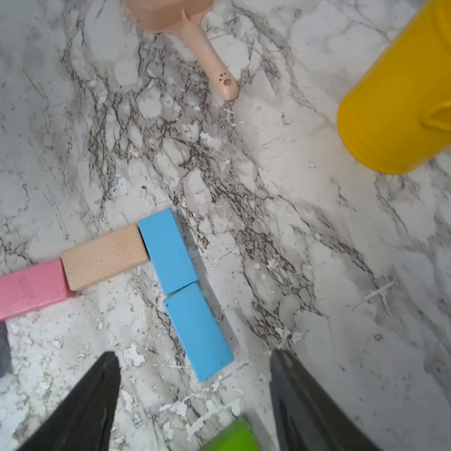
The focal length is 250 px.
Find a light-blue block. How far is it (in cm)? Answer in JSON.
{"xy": [208, 353], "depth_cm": 17.9}
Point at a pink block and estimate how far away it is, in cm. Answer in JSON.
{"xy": [31, 288], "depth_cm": 18.4}
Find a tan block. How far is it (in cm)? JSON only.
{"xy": [113, 252], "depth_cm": 19.3}
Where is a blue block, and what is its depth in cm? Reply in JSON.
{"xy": [163, 241], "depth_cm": 19.8}
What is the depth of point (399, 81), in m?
0.178
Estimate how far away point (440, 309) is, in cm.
20.6
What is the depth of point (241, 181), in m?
0.226
